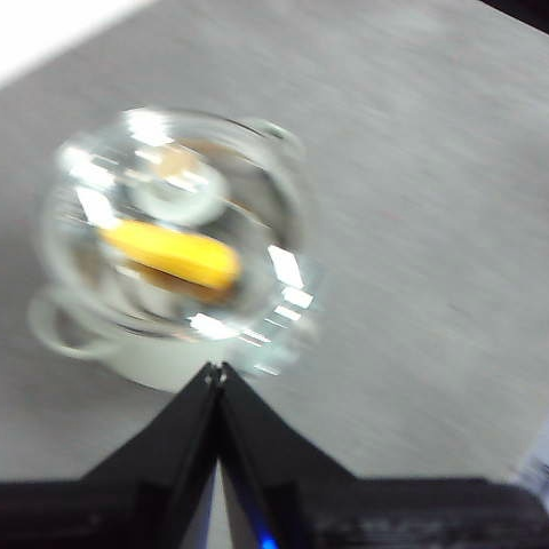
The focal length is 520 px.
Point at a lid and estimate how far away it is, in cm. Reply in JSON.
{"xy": [174, 216], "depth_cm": 42.5}
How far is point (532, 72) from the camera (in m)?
0.753
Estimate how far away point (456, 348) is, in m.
0.536
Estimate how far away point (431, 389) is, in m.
0.514
